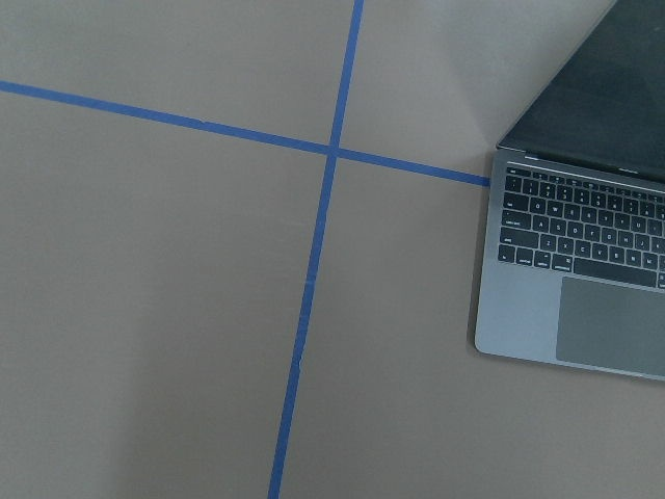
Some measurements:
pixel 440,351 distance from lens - 48 cm.
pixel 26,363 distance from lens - 44 cm.
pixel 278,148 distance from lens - 49 cm.
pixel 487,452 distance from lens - 47 cm.
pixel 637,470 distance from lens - 48 cm.
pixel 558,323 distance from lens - 49 cm.
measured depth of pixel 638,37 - 35 cm.
